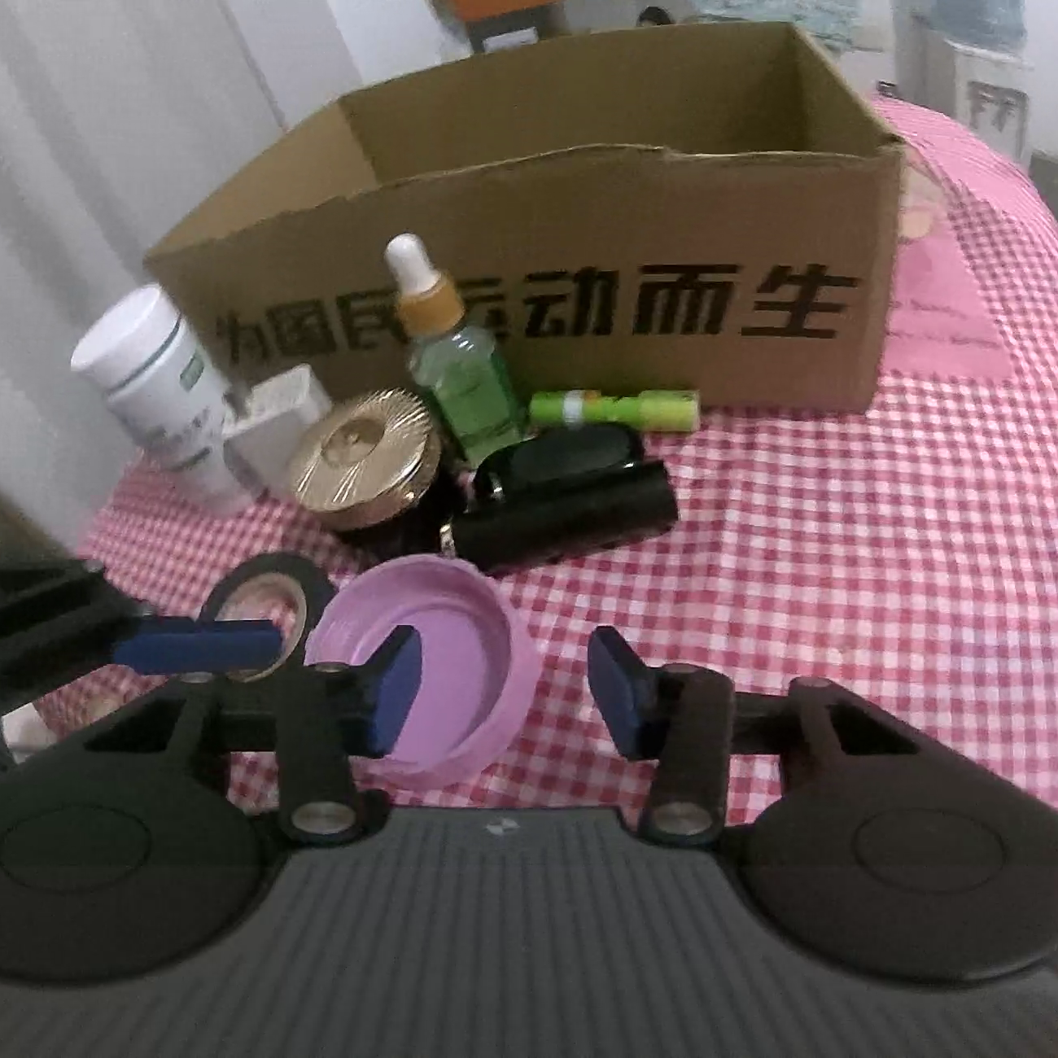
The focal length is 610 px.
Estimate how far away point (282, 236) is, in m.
0.21
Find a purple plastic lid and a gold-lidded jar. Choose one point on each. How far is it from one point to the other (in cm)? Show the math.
Purple plastic lid: pixel (483, 666), depth ≈ 19.0 cm
Gold-lidded jar: pixel (369, 472), depth ≈ 20.1 cm
Gap in the image plane ≈ 7.3 cm
Depth gap = 20.1 − 19.0 = 1.1 cm
Straight-line distance = √(gap in the image plane² + depth gap²) = √(7.3² + 1.1²) = 7.4 cm
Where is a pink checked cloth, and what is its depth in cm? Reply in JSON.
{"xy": [943, 553], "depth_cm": 16.6}
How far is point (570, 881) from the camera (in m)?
0.05
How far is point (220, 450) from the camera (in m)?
0.25
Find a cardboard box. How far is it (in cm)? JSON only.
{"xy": [672, 207], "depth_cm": 16.0}
